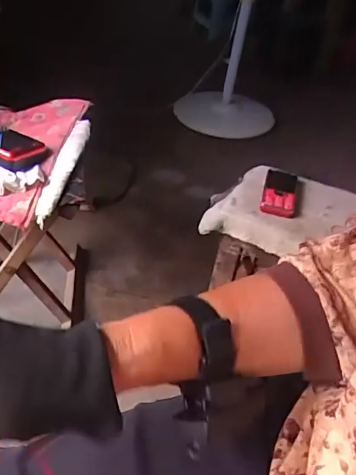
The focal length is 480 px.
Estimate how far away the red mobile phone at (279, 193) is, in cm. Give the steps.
Edges: (285, 172), (276, 216)
Real size parallel to the image plane: about 7.8 cm
Apparent size = sqrt((285 - 276)^2 + (216 - 172)^2) = 45 px
Distance = focal length * real size / apparent size = 480 * 7.8 / 45 = 83.2 cm
